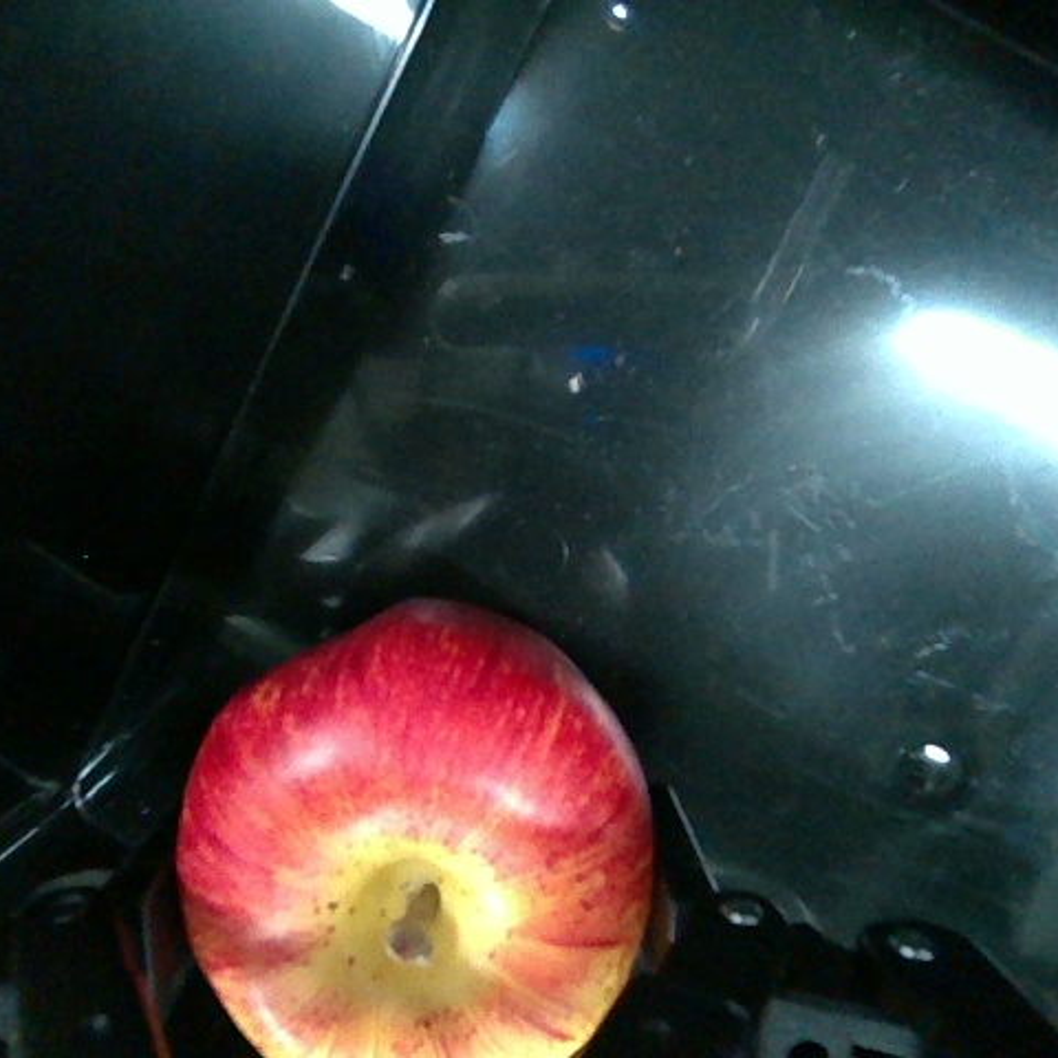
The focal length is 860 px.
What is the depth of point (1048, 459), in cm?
14.7
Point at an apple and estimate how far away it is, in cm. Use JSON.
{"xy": [415, 832], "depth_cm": 10.7}
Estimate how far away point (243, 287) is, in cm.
14.1
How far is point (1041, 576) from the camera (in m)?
0.152
